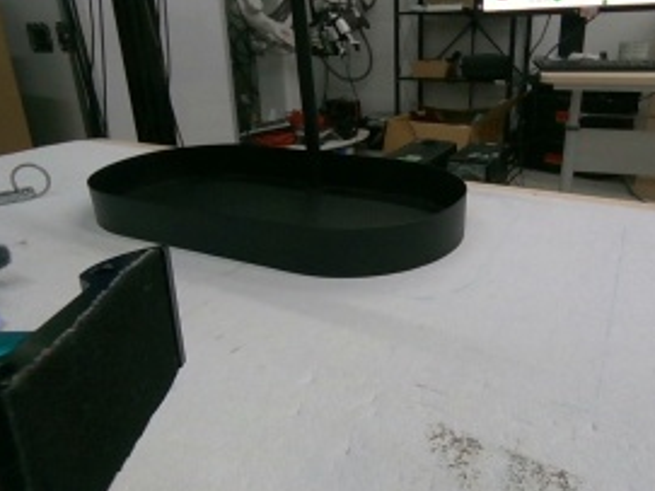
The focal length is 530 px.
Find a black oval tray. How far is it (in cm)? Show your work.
Location: (325, 214)
Endpoints: (92, 193), (462, 226)
Span in pixels = √((462 - 92)² + (226 - 193)²) = 371 px
Real span ≈ 25.3 cm
Depth = focal length · real span / span in pixels = 530 · 25.3 / 371 = 36.1 cm
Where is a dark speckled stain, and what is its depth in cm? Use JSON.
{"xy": [494, 472], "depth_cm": 16.8}
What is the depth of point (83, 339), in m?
0.067
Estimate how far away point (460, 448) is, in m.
0.178
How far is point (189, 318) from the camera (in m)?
0.262
